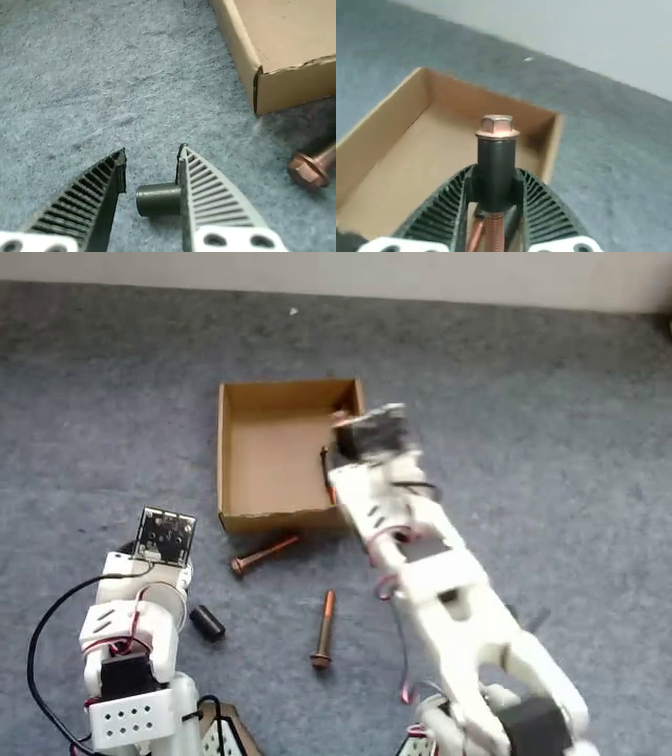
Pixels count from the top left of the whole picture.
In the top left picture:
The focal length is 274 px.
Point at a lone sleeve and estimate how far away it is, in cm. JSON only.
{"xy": [159, 199], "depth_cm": 15.1}
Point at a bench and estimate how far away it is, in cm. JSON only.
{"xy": [68, 59], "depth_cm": 24.7}
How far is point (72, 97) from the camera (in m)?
0.23
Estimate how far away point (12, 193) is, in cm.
21.0
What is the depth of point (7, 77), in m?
0.27
